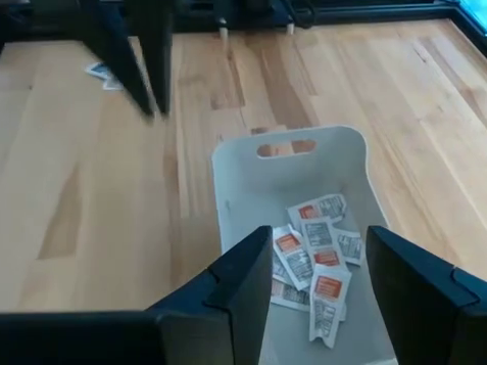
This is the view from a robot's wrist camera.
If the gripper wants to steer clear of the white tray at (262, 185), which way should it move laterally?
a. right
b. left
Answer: a
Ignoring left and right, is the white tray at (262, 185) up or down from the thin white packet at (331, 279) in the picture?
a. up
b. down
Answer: a
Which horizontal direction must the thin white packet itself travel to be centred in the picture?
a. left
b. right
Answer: a
